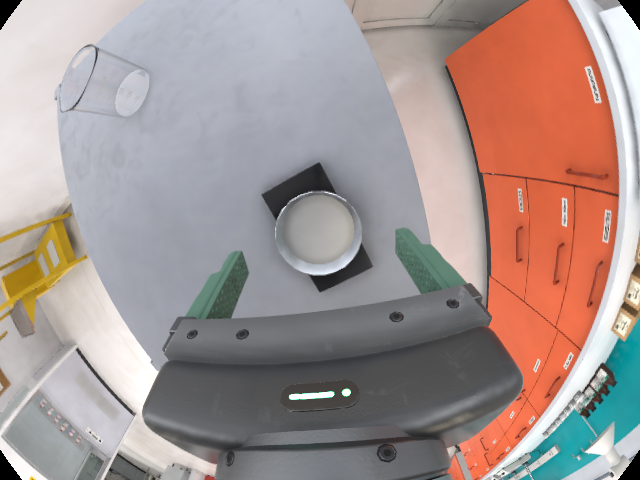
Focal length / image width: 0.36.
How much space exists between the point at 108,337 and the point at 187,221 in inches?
95.80

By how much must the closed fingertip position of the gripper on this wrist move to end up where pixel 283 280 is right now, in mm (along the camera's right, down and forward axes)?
(-40, 36, 85)

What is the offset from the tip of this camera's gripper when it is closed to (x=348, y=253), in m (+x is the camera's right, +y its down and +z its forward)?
(0.028, 0.005, 0.061)

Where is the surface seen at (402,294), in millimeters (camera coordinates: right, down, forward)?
(98, 65, 256)

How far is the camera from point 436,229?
44.64 inches

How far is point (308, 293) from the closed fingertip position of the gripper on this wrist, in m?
0.104

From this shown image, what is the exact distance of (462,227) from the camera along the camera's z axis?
113.1 centimetres

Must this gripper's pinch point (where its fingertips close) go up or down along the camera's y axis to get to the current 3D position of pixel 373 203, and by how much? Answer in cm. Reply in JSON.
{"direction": "up", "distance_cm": 4.5}

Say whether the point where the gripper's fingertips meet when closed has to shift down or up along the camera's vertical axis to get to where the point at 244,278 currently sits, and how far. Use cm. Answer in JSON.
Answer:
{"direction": "down", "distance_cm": 1.9}

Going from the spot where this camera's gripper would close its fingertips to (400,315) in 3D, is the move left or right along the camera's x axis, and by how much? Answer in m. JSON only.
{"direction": "right", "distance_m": 0.026}

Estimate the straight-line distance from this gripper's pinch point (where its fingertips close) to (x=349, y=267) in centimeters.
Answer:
8.1

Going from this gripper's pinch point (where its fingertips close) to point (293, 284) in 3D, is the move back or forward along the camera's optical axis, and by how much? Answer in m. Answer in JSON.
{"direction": "forward", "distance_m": 0.086}

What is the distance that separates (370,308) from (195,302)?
0.091m

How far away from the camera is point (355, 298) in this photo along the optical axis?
10.09 inches

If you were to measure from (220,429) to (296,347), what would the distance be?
3.3cm

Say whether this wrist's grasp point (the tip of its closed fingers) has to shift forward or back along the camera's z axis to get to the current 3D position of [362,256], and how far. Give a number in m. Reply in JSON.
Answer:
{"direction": "forward", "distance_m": 0.069}

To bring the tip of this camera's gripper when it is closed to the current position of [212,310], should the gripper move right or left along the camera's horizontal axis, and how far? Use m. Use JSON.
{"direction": "left", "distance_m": 0.054}

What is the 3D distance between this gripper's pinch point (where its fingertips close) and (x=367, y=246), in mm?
90

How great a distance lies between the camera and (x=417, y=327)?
6.2 centimetres

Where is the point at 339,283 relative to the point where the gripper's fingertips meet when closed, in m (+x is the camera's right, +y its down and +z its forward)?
(0.021, 0.038, 0.078)
